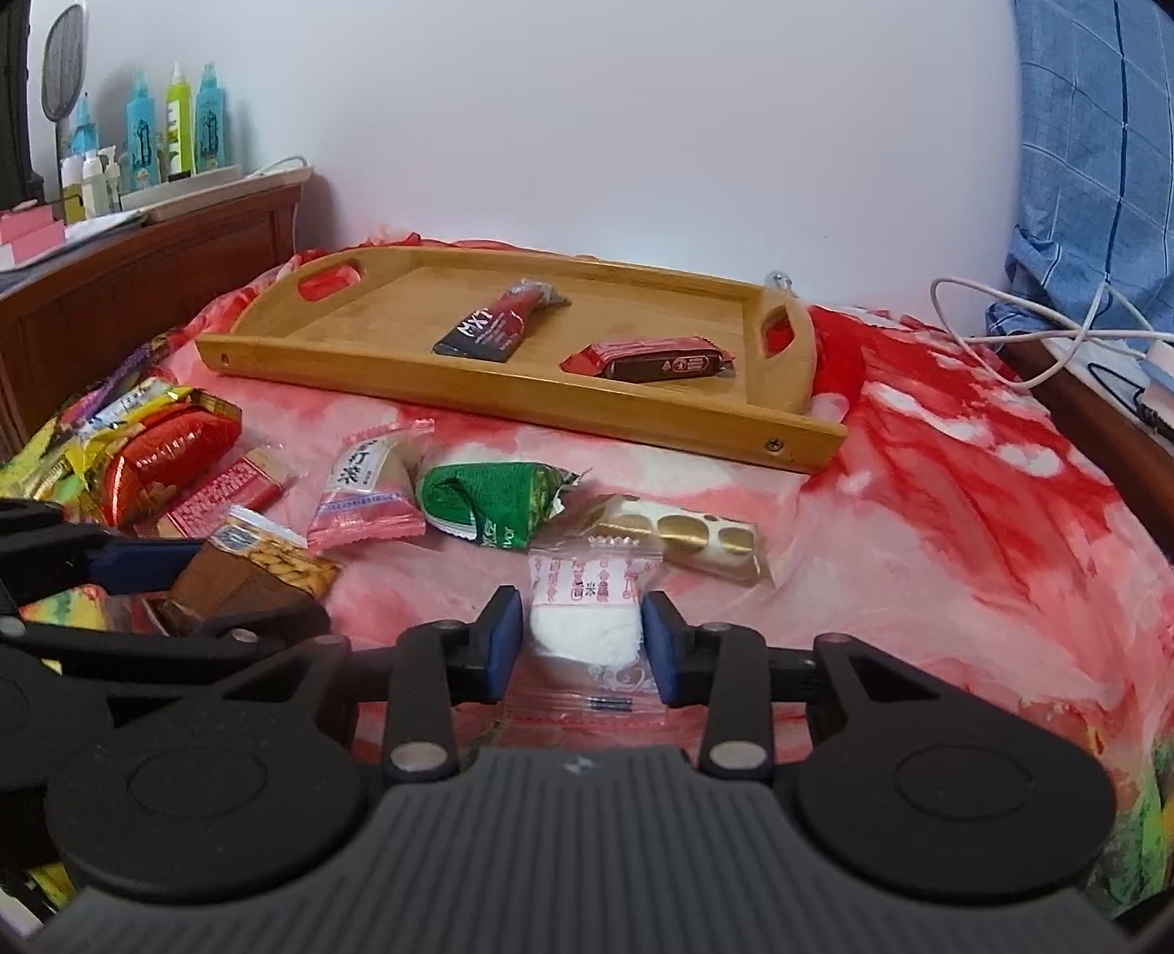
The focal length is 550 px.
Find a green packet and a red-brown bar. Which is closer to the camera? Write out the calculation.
Green packet: pixel (499, 500), depth ≈ 18.2 cm
Red-brown bar: pixel (652, 360), depth ≈ 27.0 cm
Depths: 18.2 < 27.0
Answer: green packet
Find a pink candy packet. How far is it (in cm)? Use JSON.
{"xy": [370, 492], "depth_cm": 18.3}
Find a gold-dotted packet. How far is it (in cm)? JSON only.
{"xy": [690, 535], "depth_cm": 17.9}
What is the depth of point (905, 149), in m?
0.481
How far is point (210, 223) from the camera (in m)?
0.453
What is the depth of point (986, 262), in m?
0.521
